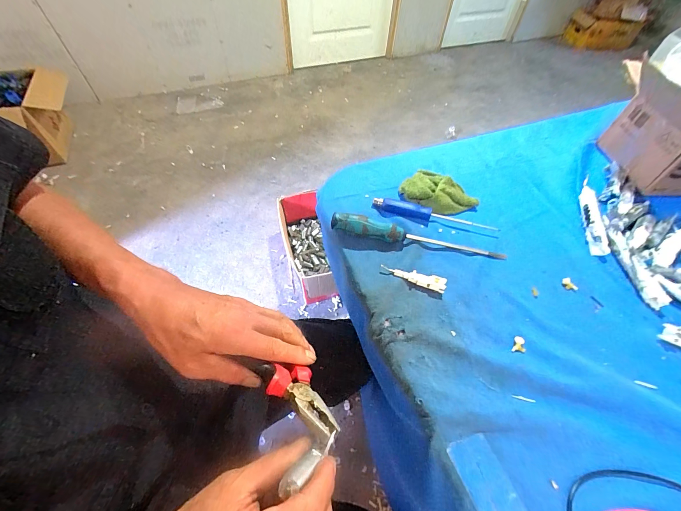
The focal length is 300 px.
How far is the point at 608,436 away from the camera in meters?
0.297

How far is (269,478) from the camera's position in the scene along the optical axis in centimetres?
22.0

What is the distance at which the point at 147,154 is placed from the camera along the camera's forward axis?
1.504m

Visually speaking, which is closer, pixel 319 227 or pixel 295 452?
pixel 295 452

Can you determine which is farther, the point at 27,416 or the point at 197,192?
the point at 197,192

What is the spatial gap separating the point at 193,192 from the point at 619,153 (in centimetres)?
150.3

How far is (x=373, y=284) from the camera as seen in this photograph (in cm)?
39.4

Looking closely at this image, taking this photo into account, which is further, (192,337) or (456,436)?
(456,436)

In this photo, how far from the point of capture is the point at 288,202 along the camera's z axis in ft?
3.773

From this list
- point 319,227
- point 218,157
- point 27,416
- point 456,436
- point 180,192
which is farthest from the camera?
point 218,157

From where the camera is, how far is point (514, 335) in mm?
356

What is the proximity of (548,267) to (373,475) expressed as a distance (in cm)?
69.8

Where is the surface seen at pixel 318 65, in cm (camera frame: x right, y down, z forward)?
(-17.5, -150.8, 233.8)

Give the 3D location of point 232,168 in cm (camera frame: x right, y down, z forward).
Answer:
(-54.8, -44.1, 149.7)

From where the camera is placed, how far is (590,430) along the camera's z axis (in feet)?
0.981

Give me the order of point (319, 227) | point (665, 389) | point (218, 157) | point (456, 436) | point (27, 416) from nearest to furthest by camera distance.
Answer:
point (27, 416)
point (456, 436)
point (665, 389)
point (319, 227)
point (218, 157)

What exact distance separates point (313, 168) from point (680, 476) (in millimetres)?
1501

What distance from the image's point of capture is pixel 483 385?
322mm

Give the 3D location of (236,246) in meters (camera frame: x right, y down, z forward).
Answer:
(-0.436, -0.040, 1.234)

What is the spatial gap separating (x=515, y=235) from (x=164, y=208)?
138.9 centimetres

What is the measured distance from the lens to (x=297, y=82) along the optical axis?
2.003m

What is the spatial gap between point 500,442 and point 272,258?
102.3 cm

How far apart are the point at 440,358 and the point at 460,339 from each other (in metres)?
0.036
